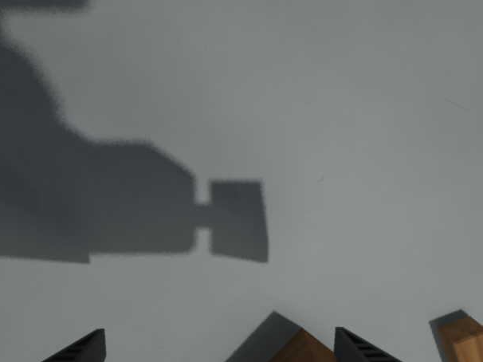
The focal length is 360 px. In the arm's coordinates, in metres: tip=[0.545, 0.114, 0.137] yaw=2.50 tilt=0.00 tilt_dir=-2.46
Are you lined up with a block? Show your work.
Block: pixel (464, 348)
Spot straight below the gripper: (220, 278)
Offset right in the image ≈ 0.119 m
Offset up in the image ≈ -0.031 m
Image right, in the arm's axes = (cos(yaw), sin(yaw)) = (cos(2.50), sin(2.50)) = (-0.801, 0.598)
Image up, in the arm's axes = (-sin(yaw), cos(yaw)) = (-0.598, -0.801)
Move = offset right * image right + offset up * image up = 0.119 * (-0.801, 0.598) + (-0.031) * (-0.598, -0.801) = (-0.077, 0.096) m
Target = tip + move = (0.545, 0.114) + (-0.077, 0.096) = (0.468, 0.210) m
Distance to move = sqrt((-0.077)^2 + 0.096^2) = 0.123 m
Lined up (within 0.02 m)? 0.123 >= 0.02, so no
